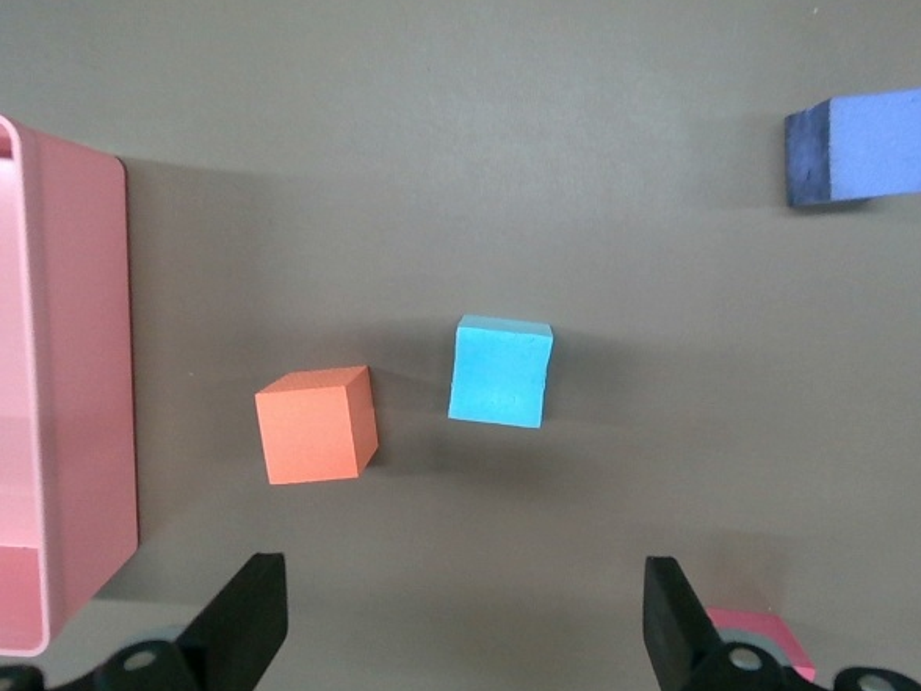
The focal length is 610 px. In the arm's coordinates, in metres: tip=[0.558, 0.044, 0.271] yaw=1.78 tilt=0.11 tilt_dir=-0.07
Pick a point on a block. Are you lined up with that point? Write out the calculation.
Block: pixel (503, 356)
Spot straight below the gripper: (500, 372)
Gap right in the picture ≈ 0.002 m
Gap up in the picture ≈ 0.011 m
Picture right, in the arm's axes = (cos(yaw), sin(yaw)) = (cos(1.78), sin(1.78)) = (-0.208, 0.978)
Picture up, in the arm's axes = (-sin(yaw), cos(yaw)) = (-0.978, -0.208)
Move = gap right × picture right + gap up × picture up = 0.002 × (-0.208, 0.978) + 0.011 × (-0.978, -0.208) = (-0.011, 0.000) m
New position = tip + move = (0.558, 0.044) + (-0.011, 0.000) = (0.547, 0.044) m
Length of the move = √((-0.011)² + 0.000²) = 0.011 m
Lined up (within 0.02 m)? 0.011 < 0.02, so yes
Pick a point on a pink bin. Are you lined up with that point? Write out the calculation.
Pink bin: pixel (68, 444)
Spot straight below the gripper: (500, 372)
Gap right in the picture ≈ -0.269 m
Gap up in the picture ≈ -0.037 m
Picture right, in the arm's axes = (cos(yaw), sin(yaw)) = (cos(1.78), sin(1.78)) = (-0.208, 0.978)
Picture up, in the arm's axes = (-sin(yaw), cos(yaw)) = (-0.978, -0.208)
Move = gap right × picture right + gap up × picture up = -0.269 × (-0.208, 0.978) + (-0.037) × (-0.978, -0.208) = (0.092, -0.255) m
New position = tip + move = (0.558, 0.044) + (0.092, -0.255) = (0.650, -0.211) m
Length of the move = √(0.092² + (-0.255)²) = 0.271 m
Lined up (within 0.02 m)? 0.271 ≥ 0.02, so no
